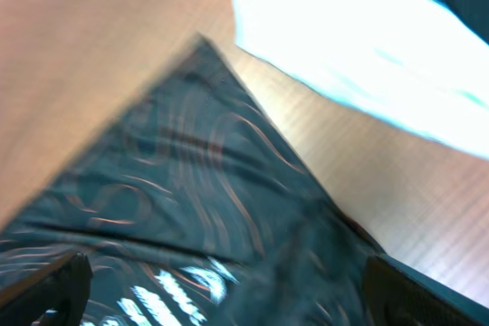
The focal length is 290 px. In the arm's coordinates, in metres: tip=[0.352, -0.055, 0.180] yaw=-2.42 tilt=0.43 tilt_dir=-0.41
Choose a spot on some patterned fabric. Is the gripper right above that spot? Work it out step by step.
Patterned fabric: pixel (220, 241)
Going straight down, the gripper lands at: (265, 190)
Gap right in the picture ≈ -0.044 m
Gap up in the picture ≈ -0.052 m
Picture right, in the arm's axes = (cos(yaw), sin(yaw)) = (cos(-2.42), sin(-2.42)) = (-0.751, -0.661)
Picture up, in the arm's axes = (-sin(yaw), cos(yaw)) = (0.661, -0.751)
Move = gap right * picture right + gap up * picture up = -0.044 * (-0.751, -0.661) + (-0.052) * (0.661, -0.751) = (-0.001, 0.068) m
New position = tip + move = (0.352, -0.055) + (-0.001, 0.068) = (0.351, 0.013) m
Length of the move = sqrt((-0.001)^2 + 0.068^2) = 0.068 m
Lined up (within 0.02 m)? 0.068 >= 0.02, so no
